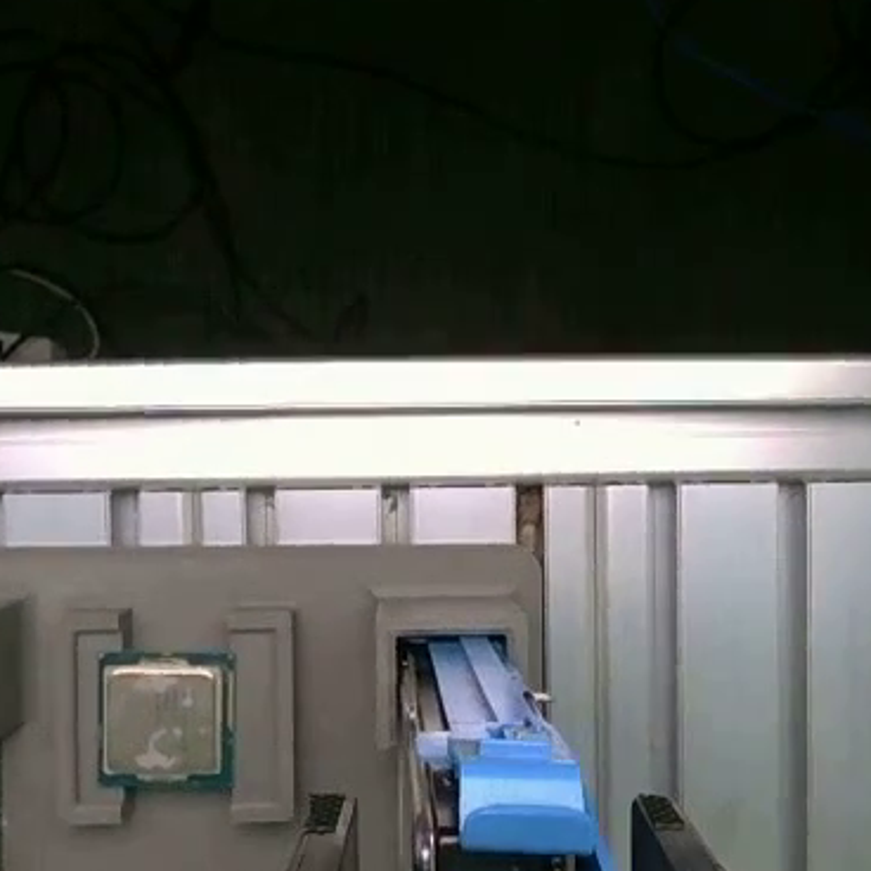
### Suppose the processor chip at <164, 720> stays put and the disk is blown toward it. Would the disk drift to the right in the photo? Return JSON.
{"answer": "no"}

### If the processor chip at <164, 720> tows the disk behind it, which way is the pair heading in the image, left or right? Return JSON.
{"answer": "left"}

